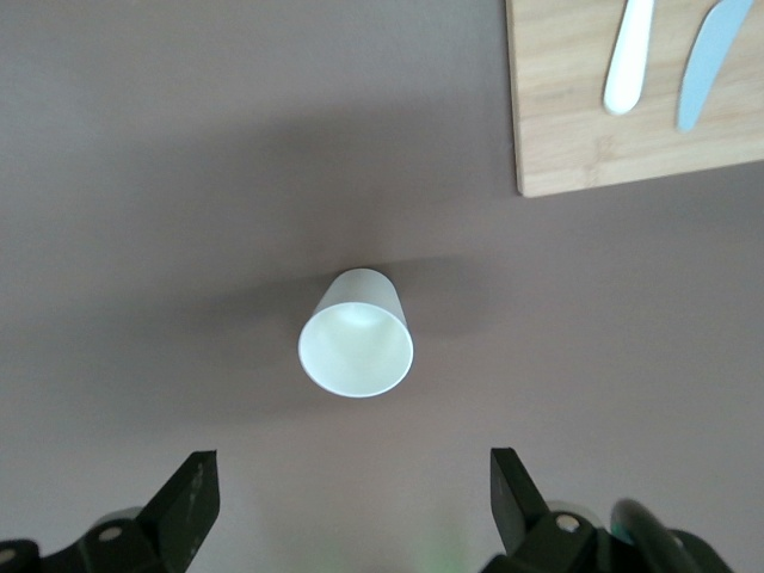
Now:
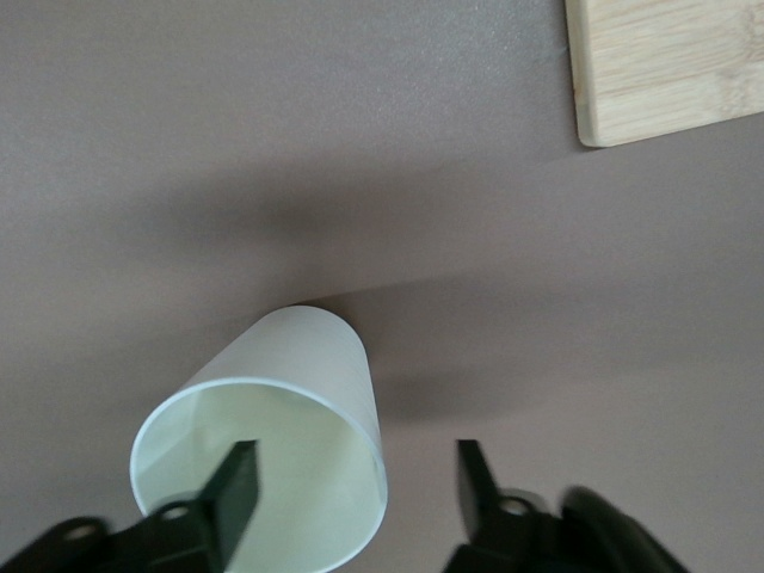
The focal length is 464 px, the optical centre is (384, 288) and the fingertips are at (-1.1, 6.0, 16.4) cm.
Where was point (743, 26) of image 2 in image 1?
[595, 146]
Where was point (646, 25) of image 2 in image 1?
[549, 142]
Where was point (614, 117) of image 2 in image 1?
[533, 184]
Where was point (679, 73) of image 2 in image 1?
[565, 165]
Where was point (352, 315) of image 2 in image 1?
[390, 275]
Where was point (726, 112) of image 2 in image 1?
[588, 185]
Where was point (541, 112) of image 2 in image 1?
[497, 169]
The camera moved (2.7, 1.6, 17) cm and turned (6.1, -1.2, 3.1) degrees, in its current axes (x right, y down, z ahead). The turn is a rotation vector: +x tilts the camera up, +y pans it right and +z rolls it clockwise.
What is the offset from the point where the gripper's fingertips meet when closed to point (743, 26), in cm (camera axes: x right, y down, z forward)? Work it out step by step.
Same point in image 1: (595, 146)
Lens distortion: small
With the camera's turn undone = (595, 146) rotated by (-6.1, 1.2, -3.1) degrees = (594, 186)
Shift in y = 186 - 26 = 160 px
Pixels from centre = 186 - 288 = -102 px
Depth = (focal length * move down - pixels from centre * move ahead) / shift = (464 * 1.6 - (-102) * 17) / 160 = (742.4 - (-1734)) / 160 = 2476.4 / 160 = 15.5 cm
Right of the camera = (x - centre x) * depth / focal length = (743 - 384) * 15.5 / 464 = 12.0 cm
Down from the camera = (y - centre y) * depth / focal length = (26 - 288) * 15.5 / 464 = -8.8 cm
Offset = (right, down, depth) - fingertips = (12.0, -8.8, 15.5) - (-1.1, 6.0, 16.4) = (13.1, -14.8, -0.9) cm
Between the fingers? no
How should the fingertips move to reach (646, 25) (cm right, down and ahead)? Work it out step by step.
Same point in image 1: (549, 142)
Lens distortion: small
With the camera's turn undone = (549, 142) rotated by (-6.1, 1.2, -3.1) degrees = (549, 185)
Shift in y = 185 - 25 = 160 px
Pixels from centre = 185 - 288 = -103 px
Depth = (focal length * move down - pixels from centre * move ahead) / shift = (464 * 1.6 - (-103) * 17) / 160 = (742.4 - (-1751)) / 160 = 2493.4 / 160 = 15.6 cm
Right of the camera: about 8.9 cm
Down from the camera: about -9.0 cm
Offset = (right, down, depth) - fingertips = (8.9, -9.0, 15.6) - (-1.1, 6.0, 16.4) = (10.0, -15.0, -0.8) cm
Between the fingers? no
